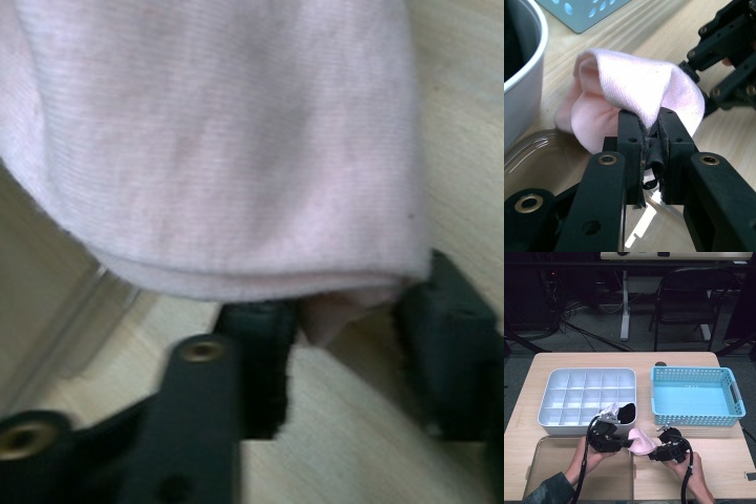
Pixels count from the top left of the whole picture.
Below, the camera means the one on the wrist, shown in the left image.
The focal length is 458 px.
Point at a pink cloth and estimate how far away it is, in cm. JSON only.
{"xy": [209, 135], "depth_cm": 6.6}
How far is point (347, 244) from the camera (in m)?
0.073
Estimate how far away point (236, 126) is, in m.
0.067
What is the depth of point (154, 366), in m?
0.132
